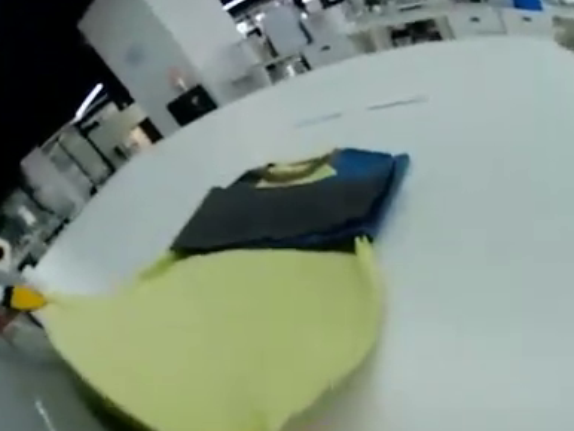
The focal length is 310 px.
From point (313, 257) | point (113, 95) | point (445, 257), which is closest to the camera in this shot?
point (445, 257)

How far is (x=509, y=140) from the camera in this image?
0.32 m

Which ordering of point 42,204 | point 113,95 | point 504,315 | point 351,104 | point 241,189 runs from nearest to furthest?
point 504,315 < point 241,189 < point 351,104 < point 113,95 < point 42,204

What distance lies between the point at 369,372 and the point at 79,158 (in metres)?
6.40

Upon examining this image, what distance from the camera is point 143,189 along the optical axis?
0.92 meters

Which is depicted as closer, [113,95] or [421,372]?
[421,372]

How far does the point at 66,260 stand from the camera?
904 mm

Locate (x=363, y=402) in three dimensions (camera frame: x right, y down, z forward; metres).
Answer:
(0.053, 0.119, 0.173)

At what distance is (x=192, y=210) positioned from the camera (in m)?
0.56

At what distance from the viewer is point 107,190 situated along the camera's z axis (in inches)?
55.45

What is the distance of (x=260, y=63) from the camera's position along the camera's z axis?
2582 mm

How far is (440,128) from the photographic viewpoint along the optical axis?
1.319ft

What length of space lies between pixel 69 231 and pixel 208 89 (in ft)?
6.20

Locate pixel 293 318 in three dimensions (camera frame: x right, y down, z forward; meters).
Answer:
(0.005, 0.073, 0.213)

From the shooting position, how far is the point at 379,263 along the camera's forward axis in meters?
0.25

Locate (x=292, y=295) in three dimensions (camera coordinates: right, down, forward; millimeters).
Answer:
(4, 61, 233)

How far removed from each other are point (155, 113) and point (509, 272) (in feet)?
11.60

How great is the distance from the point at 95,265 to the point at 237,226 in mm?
497

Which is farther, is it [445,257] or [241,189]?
[241,189]

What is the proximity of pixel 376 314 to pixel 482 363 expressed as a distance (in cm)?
8.5

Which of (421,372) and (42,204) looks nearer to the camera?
(421,372)

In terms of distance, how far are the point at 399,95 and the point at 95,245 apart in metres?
0.85

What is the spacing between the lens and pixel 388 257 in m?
0.25
